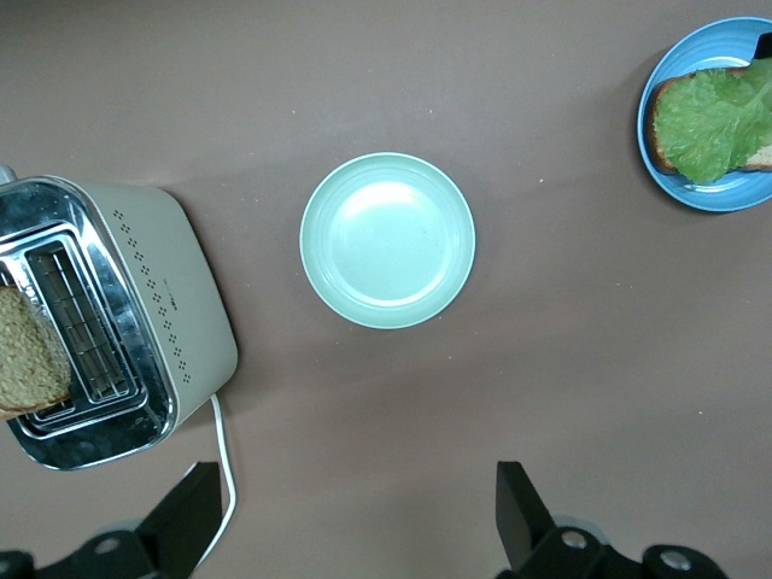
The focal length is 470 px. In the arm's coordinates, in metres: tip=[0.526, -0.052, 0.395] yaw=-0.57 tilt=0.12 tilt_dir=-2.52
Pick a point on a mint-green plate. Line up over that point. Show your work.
Mint-green plate: pixel (387, 228)
Spot straight below the gripper: (395, 281)
Offset right in the picture ≈ -0.009 m
Offset up in the picture ≈ 0.062 m
Picture right, in the arm's axes = (cos(yaw), sin(yaw)) = (cos(-0.57), sin(-0.57)) = (0.842, -0.540)
Picture up, in the arm's axes = (-sin(yaw), cos(yaw)) = (0.540, 0.842)
Move = offset right · picture right + offset up · picture up = -0.009 · (0.842, -0.540) + 0.062 · (0.540, 0.842) = (0.026, 0.057) m
Target = tip + move = (0.526, -0.052) + (0.026, 0.057) = (0.552, 0.005) m
Distance to move = √(0.026² + 0.057²) = 0.063 m
Lined up to begin with (within 0.02 m)? 0.063 ≥ 0.02, so no
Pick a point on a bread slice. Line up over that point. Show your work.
Bread slice: pixel (33, 356)
Spot straight below the gripper: (395, 281)
Offset right in the picture ≈ -0.307 m
Offset up in the picture ≈ -0.032 m
Picture right, in the arm's axes = (cos(yaw), sin(yaw)) = (cos(-0.57), sin(-0.57)) = (0.842, -0.540)
Picture up, in the arm's axes = (-sin(yaw), cos(yaw)) = (0.540, 0.842)
Move = offset right · picture right + offset up · picture up = -0.307 · (0.842, -0.540) + (-0.032) · (0.540, 0.842) = (-0.276, 0.139) m
Target = tip + move = (0.526, -0.052) + (-0.276, 0.139) = (0.250, 0.087) m
Distance to move = √((-0.276)² + 0.139²) = 0.309 m
Lined up to begin with (within 0.02 m)? 0.309 ≥ 0.02, so no
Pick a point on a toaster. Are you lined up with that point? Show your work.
Toaster: pixel (105, 258)
Spot straight below the gripper: (395, 281)
Offset right in the picture ≈ -0.231 m
Offset up in the picture ≈ 0.051 m
Picture right, in the arm's axes = (cos(yaw), sin(yaw)) = (cos(-0.57), sin(-0.57)) = (0.842, -0.540)
Picture up, in the arm's axes = (-sin(yaw), cos(yaw)) = (0.540, 0.842)
Move = offset right · picture right + offset up · picture up = -0.231 · (0.842, -0.540) + 0.051 · (0.540, 0.842) = (-0.167, 0.168) m
Target = tip + move = (0.526, -0.052) + (-0.167, 0.168) = (0.359, 0.116) m
Distance to move = √((-0.167)² + 0.168²) = 0.237 m
Lined up (within 0.02 m)? 0.237 ≥ 0.02, so no
